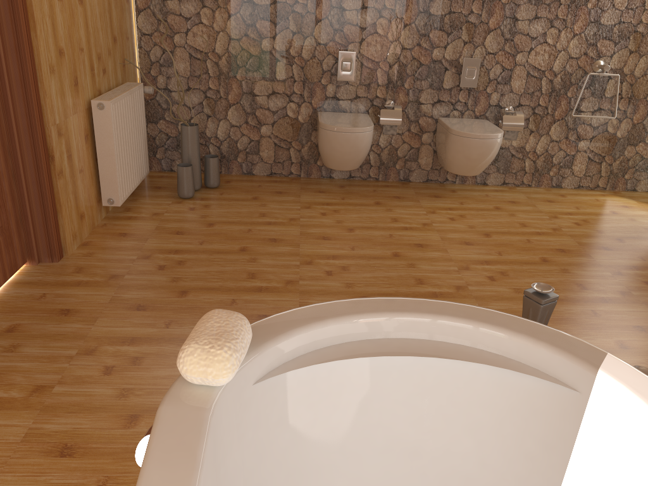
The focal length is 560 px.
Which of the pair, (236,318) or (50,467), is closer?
(236,318)

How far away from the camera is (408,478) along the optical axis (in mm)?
1229

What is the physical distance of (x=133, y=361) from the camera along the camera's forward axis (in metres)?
2.08

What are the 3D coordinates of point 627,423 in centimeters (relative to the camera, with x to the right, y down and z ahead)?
(51, 30, 95)

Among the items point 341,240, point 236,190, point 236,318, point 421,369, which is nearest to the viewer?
point 236,318

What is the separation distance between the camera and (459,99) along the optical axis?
13.3ft

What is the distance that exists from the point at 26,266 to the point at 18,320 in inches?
20.2

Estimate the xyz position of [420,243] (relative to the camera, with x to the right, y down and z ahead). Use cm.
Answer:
(56, 1, 323)

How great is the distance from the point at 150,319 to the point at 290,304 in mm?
599

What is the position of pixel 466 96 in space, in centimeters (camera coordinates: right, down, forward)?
(103, -106, 405)

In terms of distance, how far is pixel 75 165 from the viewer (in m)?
2.88

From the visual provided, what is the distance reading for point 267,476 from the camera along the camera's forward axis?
1.09 m

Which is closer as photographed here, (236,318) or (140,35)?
(236,318)

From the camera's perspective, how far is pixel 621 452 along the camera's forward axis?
3.14 ft

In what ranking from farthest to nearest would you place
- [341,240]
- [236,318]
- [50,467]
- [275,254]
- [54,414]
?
[341,240], [275,254], [54,414], [50,467], [236,318]

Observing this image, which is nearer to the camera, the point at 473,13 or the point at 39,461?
the point at 39,461

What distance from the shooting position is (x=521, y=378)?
1109 mm

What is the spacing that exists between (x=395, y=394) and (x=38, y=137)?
6.92ft

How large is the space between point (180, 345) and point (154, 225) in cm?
127

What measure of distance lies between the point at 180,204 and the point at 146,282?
42.4 inches

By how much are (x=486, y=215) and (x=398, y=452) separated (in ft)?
9.02

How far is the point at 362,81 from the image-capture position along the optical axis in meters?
3.99

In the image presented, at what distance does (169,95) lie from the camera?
13.1 ft
